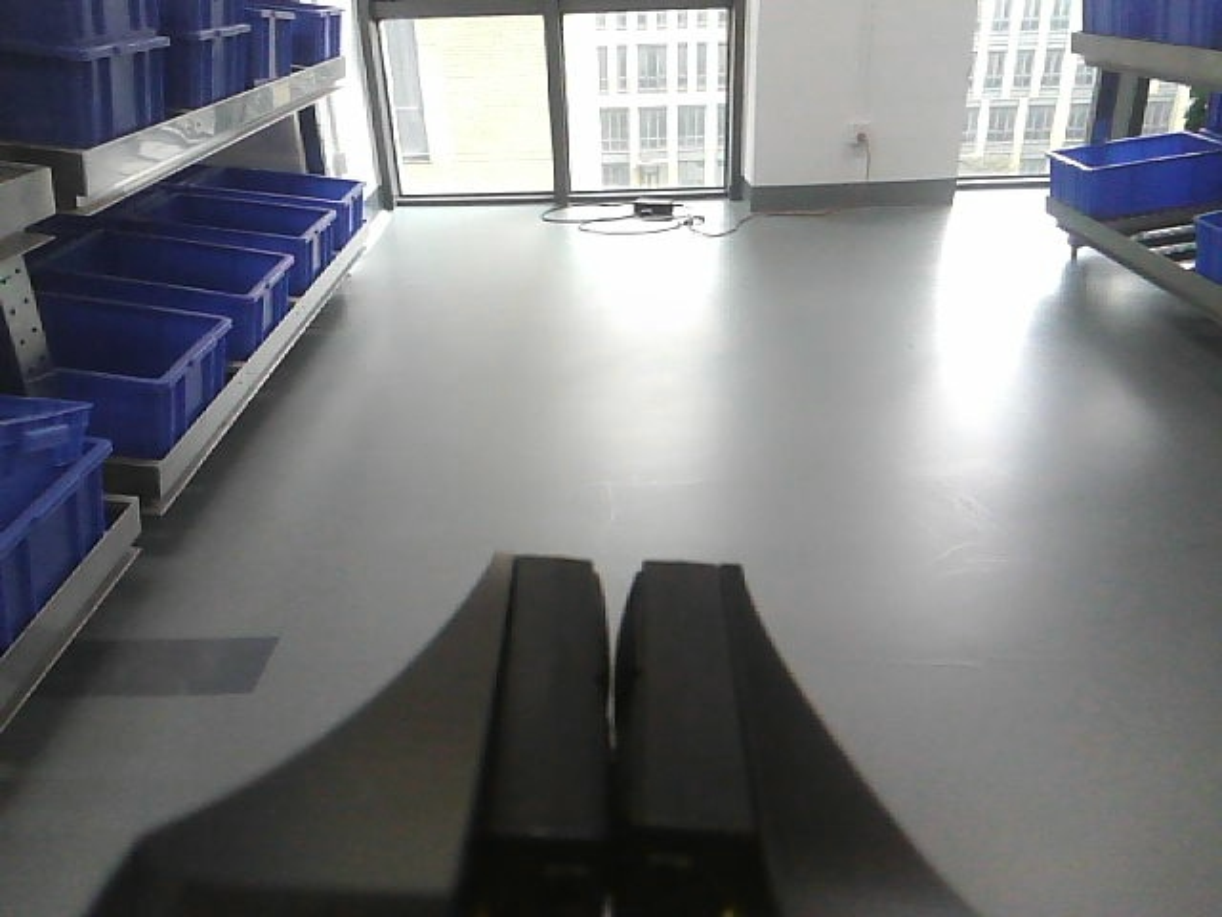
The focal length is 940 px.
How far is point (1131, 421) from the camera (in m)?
2.181
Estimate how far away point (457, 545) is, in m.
1.807
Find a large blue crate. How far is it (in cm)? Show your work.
Position in the image: (159, 402)
Endpoints: (55, 370), (218, 392)
Apparent span = √((218 − 55)² + (392 − 370)²) = 164 px
True span ≈ 31.4 cm
Depth = focal length × true span / apparent span = 940 × 31.4 / 164 = 180.0 cm
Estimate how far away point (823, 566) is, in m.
1.706
